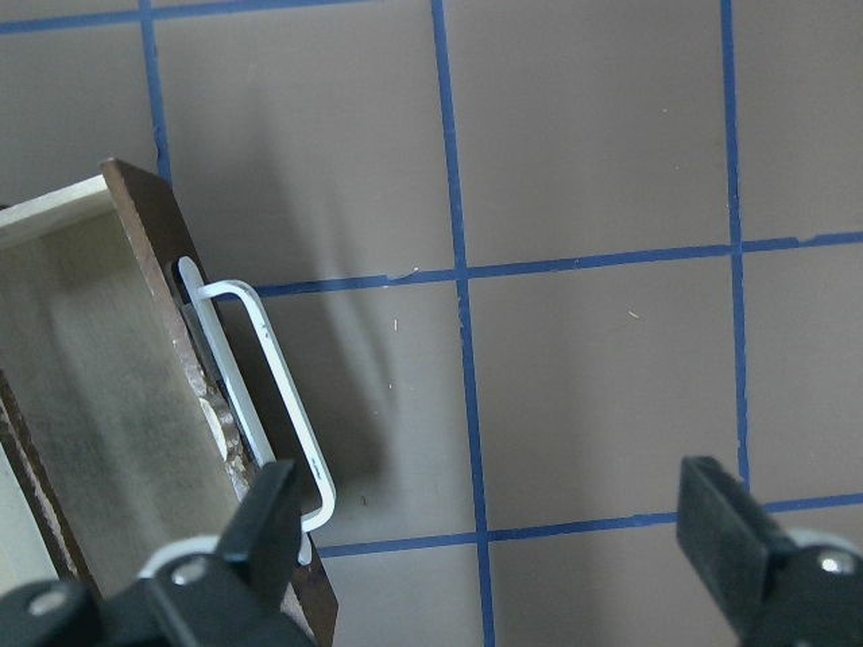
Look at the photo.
(1) So is the white handle left of the fingers, or right of them?
Solution: Left
(2) In the gripper's frame, where vertically is the white handle compared with the gripper's line of pointing? Round it.
Solution: 0.01 meters up
(3) Please estimate how far the white handle lies ahead of the gripper tips along its pointing axis. Round it.
Solution: About 0.22 meters
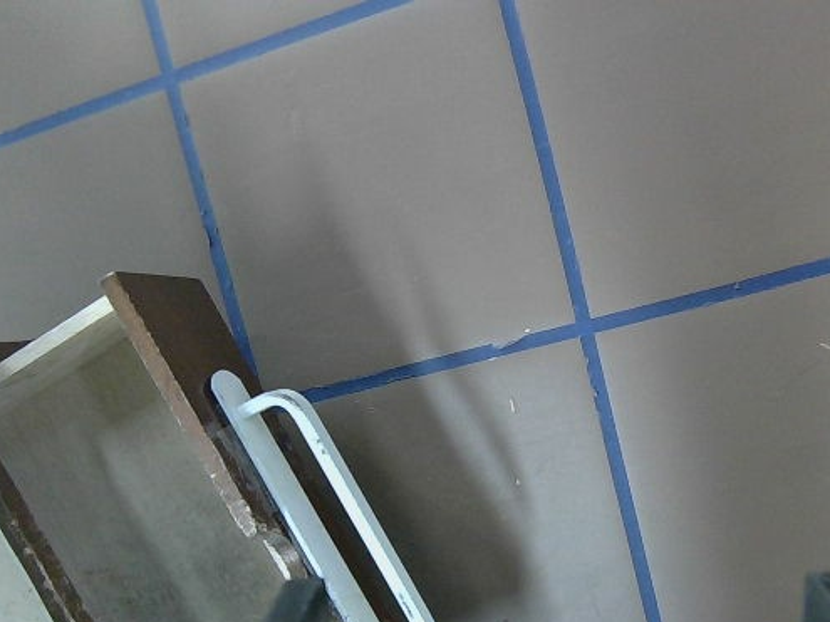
(4) So is the drawer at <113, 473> left of the fingers, or right of them?
Solution: Left
(5) Please estimate how far the drawer lies ahead of the gripper tips along its pointing axis. Round it.
Solution: About 0.28 meters
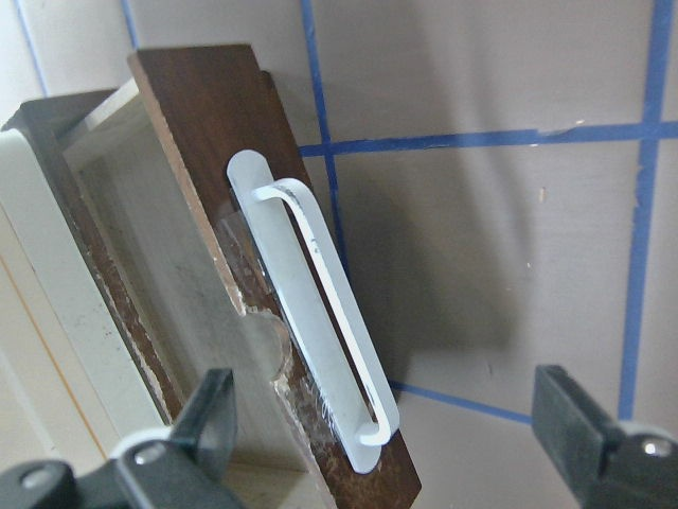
(6) Please estimate how far the white handle at <363, 435> lies ahead of the gripper tips along its pointing axis. Round it.
Solution: About 0.12 meters
